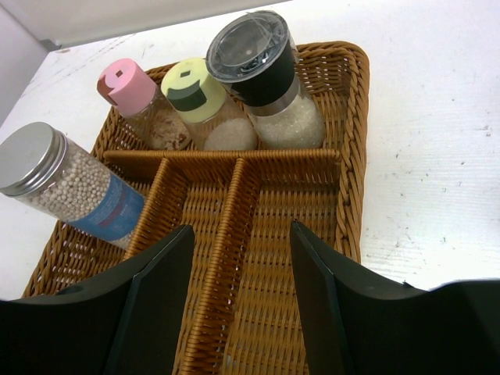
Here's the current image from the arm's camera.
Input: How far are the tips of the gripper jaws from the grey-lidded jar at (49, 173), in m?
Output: around 0.153 m
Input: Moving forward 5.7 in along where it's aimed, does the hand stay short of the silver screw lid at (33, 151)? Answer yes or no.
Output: no
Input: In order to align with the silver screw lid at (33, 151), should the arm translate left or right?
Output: left
